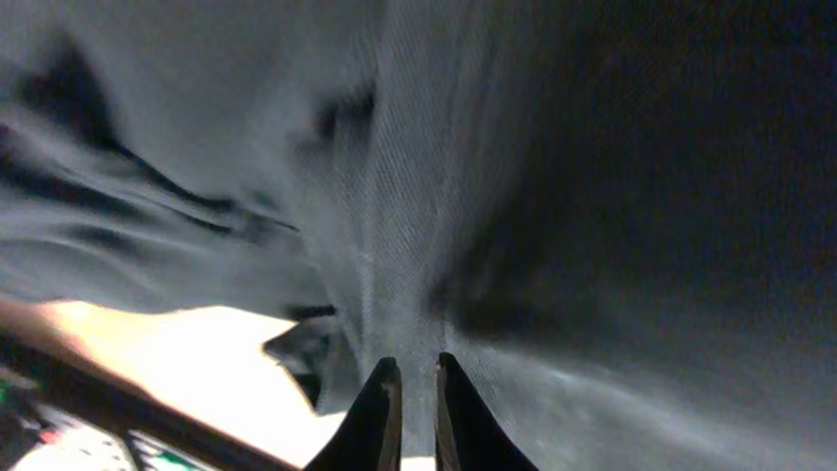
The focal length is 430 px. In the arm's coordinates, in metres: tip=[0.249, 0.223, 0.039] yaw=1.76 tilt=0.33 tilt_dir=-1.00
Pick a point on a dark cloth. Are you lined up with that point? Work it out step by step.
Dark cloth: pixel (536, 169)
Going straight down, the gripper lands at: (447, 306)
Gap right in the image ≈ 0.018 m
Gap up in the image ≈ 0.042 m
Image right, in the arm's axes = (cos(yaw), sin(yaw)) = (cos(1.76), sin(1.76)) = (-0.188, 0.982)
Image up, in the arm's axes = (-sin(yaw), cos(yaw)) = (-0.982, -0.188)
Move = gap right × image right + gap up × image up = 0.018 × (-0.188, 0.982) + 0.042 × (-0.982, -0.188) = (-0.045, 0.010) m
New position = tip + move = (0.249, 0.223) + (-0.045, 0.010) = (0.204, 0.233) m
Length of the move = √((-0.045)² + 0.010²) = 0.046 m
Lined up (within 0.02 m)? 0.046 ≥ 0.02, so no
